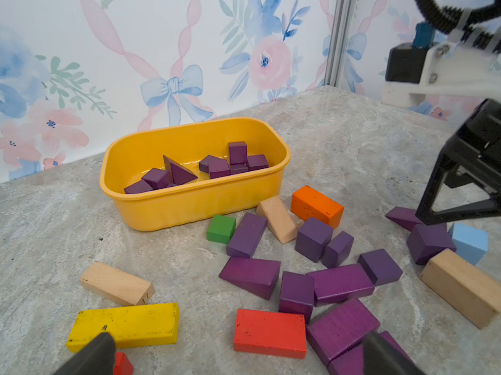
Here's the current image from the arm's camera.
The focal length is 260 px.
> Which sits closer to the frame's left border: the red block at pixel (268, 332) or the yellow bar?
the yellow bar
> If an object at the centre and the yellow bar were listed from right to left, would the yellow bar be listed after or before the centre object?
after
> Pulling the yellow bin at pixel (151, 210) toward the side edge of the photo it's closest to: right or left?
left
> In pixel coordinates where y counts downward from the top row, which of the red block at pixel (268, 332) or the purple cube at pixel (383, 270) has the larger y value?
the red block
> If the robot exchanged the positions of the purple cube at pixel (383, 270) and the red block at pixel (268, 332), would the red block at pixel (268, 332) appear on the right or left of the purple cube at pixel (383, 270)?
right
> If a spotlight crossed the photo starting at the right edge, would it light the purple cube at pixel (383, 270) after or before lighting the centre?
before
